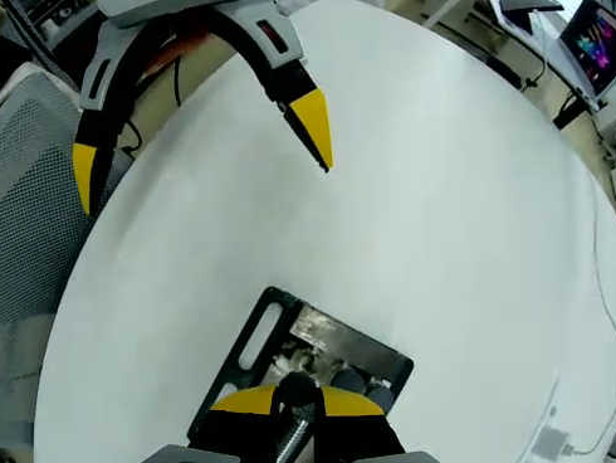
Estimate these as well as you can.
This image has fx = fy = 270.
What is the depth value of the point at (446, 361)? [m] Digits only.
0.190
How far is it from the point at (446, 184) over to the point at (446, 361)? [m] Digits only.
0.166
Which would the camera see as farther away: the point at (384, 102) or the point at (275, 310)?
point at (384, 102)
Now find how far the point at (255, 399) is from the point at (384, 102). [m] Digits only.
0.288
Depth to the point at (255, 399), please. [m] Digits only.
0.081
Straight-line distance, the point at (275, 310) to the point at (240, 195)? [m] Digits only.
0.097
